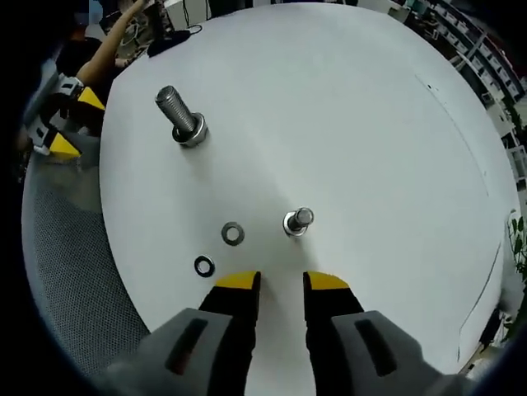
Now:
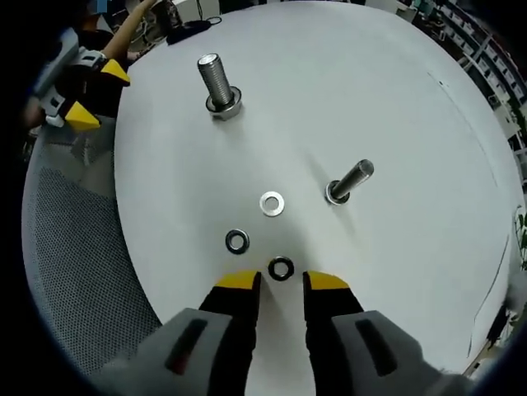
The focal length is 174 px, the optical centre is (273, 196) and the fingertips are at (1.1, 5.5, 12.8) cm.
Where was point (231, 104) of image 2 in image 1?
[196, 132]
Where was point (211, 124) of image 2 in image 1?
[179, 151]
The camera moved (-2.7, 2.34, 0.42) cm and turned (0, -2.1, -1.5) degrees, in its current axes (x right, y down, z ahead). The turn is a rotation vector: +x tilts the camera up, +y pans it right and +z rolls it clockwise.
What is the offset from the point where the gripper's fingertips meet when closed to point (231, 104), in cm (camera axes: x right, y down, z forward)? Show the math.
Match in image 1: (196, 132)
Lens distortion: too large to triangulate
Estimated depth: about 14.3 cm
Right of the camera: about -3.9 cm
Down from the camera: about -8.6 cm
Offset = (right, down, depth) - fingertips = (-3.9, -8.6, 14.3) - (1.1, 5.5, 12.8) = (-5.0, -14.1, 1.5) cm
Would the fingertips close on that exact spot? no
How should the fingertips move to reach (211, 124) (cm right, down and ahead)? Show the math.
Match in image 1: (179, 151)
Lens distortion: noticeable, but triangulation still works here
With the camera's turn undone = (179, 151) rotated by (0, 2.1, 1.5) degrees = (188, 150)
Disparity in y = 150 - 124 = 26 px
Pixels from centre = 150 - 196 = -46 px
Depth = (focal length * move down - pixels from centre * move ahead) / disparity = (174 * 2.34 - (-46) * 0.42) / 26 = (407.16 - (-19.32)) / 26 = 426.48 / 26 = 16.4 cm
Right of the camera: about -6.6 cm
Down from the camera: about -7.6 cm
Offset = (right, down, depth) - fingertips = (-6.6, -7.6, 16.4) - (1.1, 5.5, 12.8) = (-7.7, -13.1, 3.6) cm
Would the fingertips close on that exact spot? no
